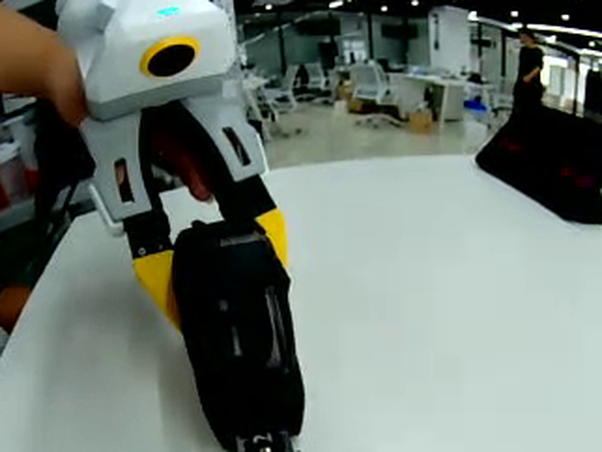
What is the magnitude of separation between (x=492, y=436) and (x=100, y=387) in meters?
0.215

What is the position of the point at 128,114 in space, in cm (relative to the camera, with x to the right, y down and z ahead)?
(-9.1, -6.5, 19.5)

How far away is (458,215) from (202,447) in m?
0.327

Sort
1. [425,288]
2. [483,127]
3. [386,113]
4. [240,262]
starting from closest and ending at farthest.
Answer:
1. [240,262]
2. [425,288]
3. [483,127]
4. [386,113]

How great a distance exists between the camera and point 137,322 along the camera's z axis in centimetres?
25.4

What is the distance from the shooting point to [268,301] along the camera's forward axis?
15.4 centimetres

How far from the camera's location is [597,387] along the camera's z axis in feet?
0.548

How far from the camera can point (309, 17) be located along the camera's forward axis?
5389 mm

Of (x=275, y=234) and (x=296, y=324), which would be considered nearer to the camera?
(x=275, y=234)

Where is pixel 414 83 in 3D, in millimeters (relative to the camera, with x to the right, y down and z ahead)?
(1309, -1750, 4372)

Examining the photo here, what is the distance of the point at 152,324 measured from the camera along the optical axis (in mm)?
251

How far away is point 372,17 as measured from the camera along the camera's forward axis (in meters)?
5.383

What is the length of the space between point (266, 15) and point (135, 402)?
6095 mm

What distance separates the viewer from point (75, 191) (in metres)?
0.980

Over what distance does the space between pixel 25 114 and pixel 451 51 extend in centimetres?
568.8

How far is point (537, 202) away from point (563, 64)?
5977 mm

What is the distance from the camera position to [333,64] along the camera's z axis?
5.546 metres

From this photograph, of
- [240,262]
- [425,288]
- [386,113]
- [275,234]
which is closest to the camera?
[240,262]

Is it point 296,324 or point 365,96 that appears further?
point 365,96

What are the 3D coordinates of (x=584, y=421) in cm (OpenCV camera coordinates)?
(15.0, 9.0, 14.8)

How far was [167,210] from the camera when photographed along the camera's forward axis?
0.475 metres

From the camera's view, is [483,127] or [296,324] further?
[483,127]

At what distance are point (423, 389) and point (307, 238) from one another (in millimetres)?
191
